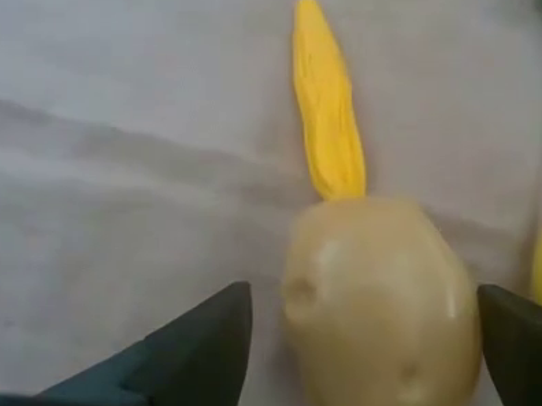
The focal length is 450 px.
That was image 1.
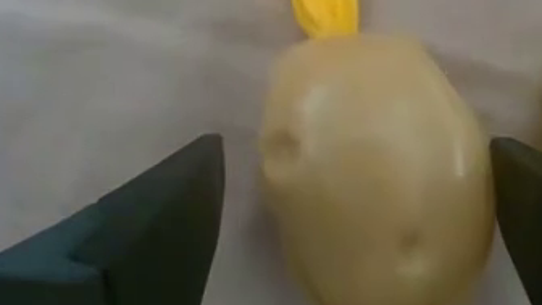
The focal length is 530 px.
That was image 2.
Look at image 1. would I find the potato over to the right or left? right
